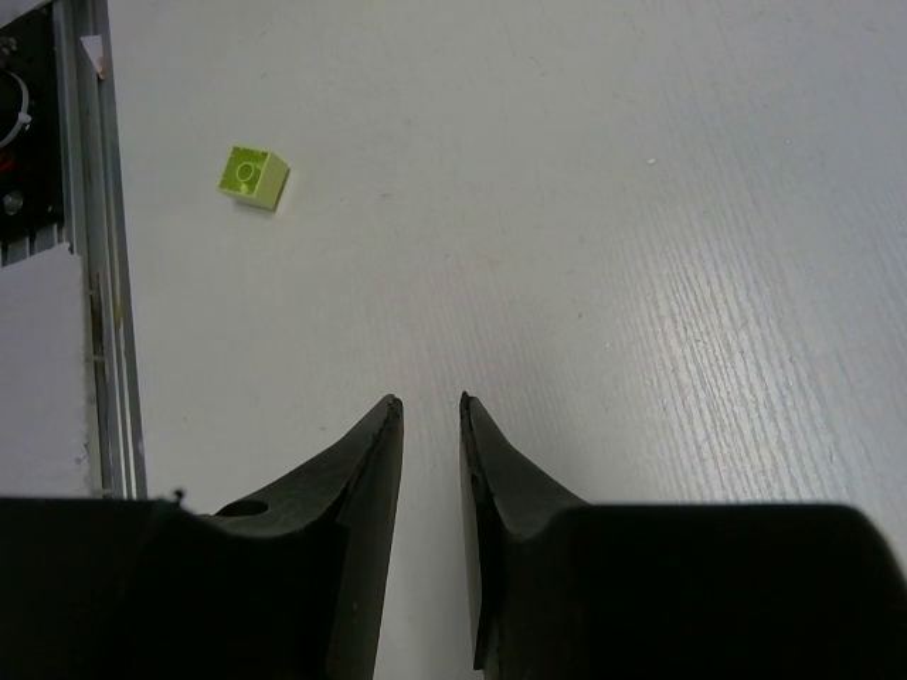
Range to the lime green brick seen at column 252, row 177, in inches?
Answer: It's 13.7in away.
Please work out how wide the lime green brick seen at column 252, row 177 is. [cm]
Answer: About 3.8cm.
